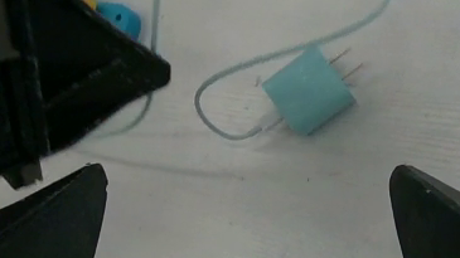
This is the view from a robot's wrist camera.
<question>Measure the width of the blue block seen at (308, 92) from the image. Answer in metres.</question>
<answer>0.043 m</answer>
